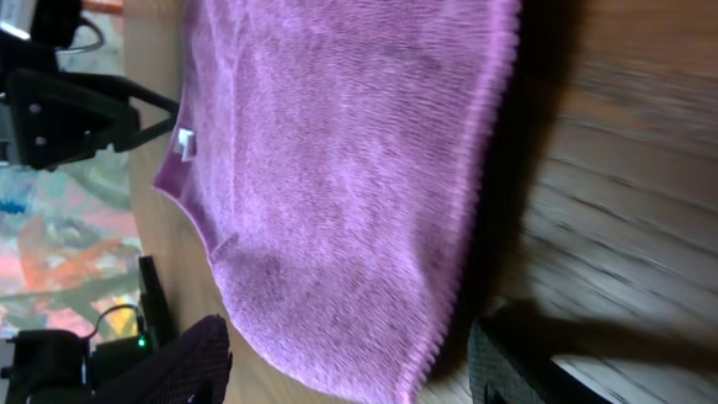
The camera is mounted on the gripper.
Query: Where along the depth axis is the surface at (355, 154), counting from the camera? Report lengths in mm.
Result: 125 millimeters
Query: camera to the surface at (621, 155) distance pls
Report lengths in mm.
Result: 69 millimeters
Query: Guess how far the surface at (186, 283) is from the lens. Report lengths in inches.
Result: 15.9 inches
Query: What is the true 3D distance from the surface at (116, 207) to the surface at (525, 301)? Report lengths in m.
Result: 1.362 meters
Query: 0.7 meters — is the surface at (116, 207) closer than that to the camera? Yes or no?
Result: no
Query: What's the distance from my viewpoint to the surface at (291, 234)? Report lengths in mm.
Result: 166 millimeters
